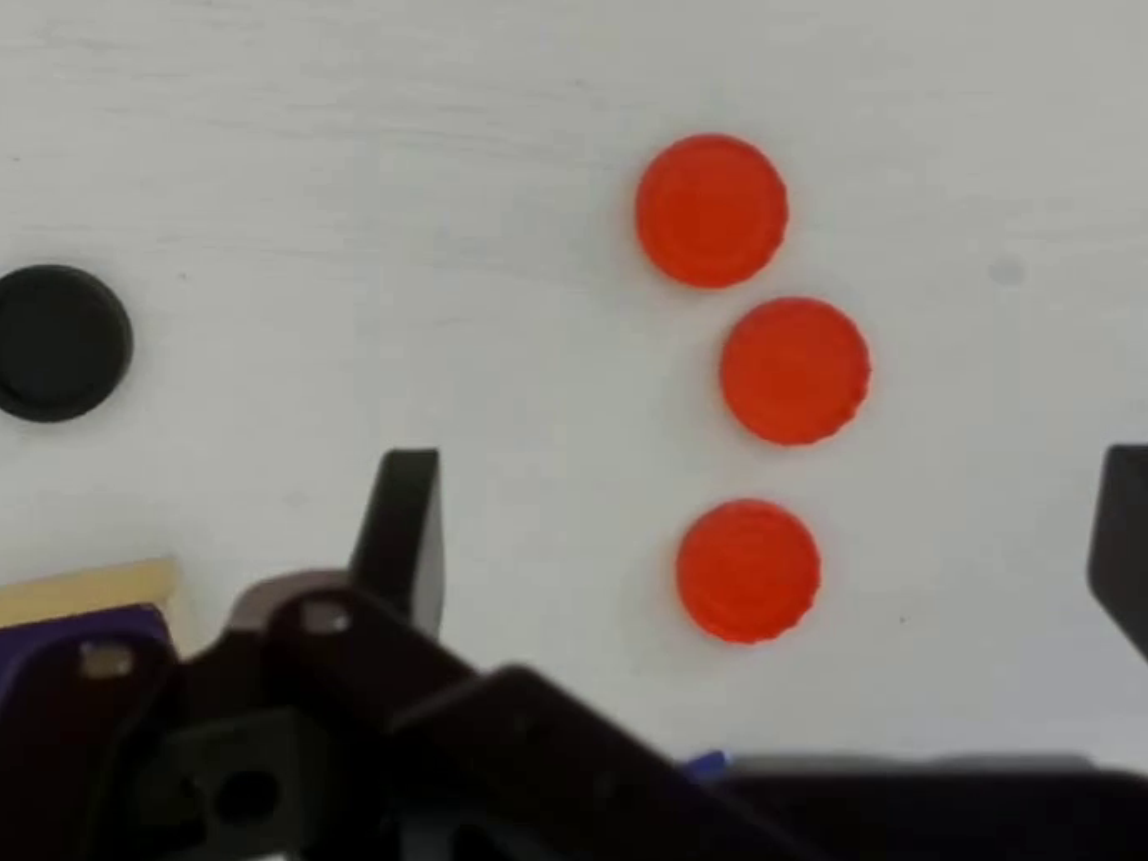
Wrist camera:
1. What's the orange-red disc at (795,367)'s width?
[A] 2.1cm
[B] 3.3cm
B
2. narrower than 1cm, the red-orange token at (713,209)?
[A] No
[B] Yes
A
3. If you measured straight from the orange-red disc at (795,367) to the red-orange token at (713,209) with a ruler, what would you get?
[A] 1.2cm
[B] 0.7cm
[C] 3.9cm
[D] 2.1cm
C
